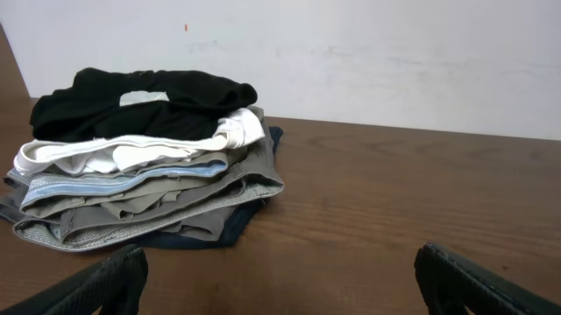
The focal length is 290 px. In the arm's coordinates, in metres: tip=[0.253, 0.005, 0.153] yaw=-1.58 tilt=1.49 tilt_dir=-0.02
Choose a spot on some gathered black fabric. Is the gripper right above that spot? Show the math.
Gathered black fabric: at (79, 114)
Going straight down, the gripper lands: below the picture
Error right in the picture ≈ -0.180 m
Error up in the picture ≈ 0.174 m
Picture right, in the arm's axes = (cos(yaw), sin(yaw)) = (cos(-1.58), sin(-1.58)) = (-0.009, -1.000)
Picture up, in the arm's axes = (-sin(yaw), cos(yaw)) = (1.000, -0.009)
Move = error right * picture right + error up * picture up = -0.180 * (-0.009, -1.000) + 0.174 * (1.000, -0.009) = (0.176, 0.178) m
Target = tip + move = (0.253, 0.005) + (0.176, 0.178) = (0.429, 0.183) m
Length of the move = sqrt(0.176^2 + 0.178^2) = 0.250 m
Lined up (within 0.02 m)? 0.250 >= 0.02, so no
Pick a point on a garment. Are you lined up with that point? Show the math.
Garment: at (124, 153)
Going straight down, the gripper lands: below the picture
Error right in the picture ≈ -0.127 m
Error up in the picture ≈ 0.142 m
Picture right, in the arm's axes = (cos(yaw), sin(yaw)) = (cos(-1.58), sin(-1.58)) = (-0.009, -1.000)
Picture up, in the arm's axes = (-sin(yaw), cos(yaw)) = (1.000, -0.009)
Move = error right * picture right + error up * picture up = -0.127 * (-0.009, -1.000) + 0.142 * (1.000, -0.009) = (0.143, 0.126) m
Target = tip + move = (0.253, 0.005) + (0.143, 0.126) = (0.396, 0.131) m
Length of the move = sqrt(0.143^2 + 0.126^2) = 0.191 m
Lined up (within 0.02 m)? 0.191 >= 0.02, so no
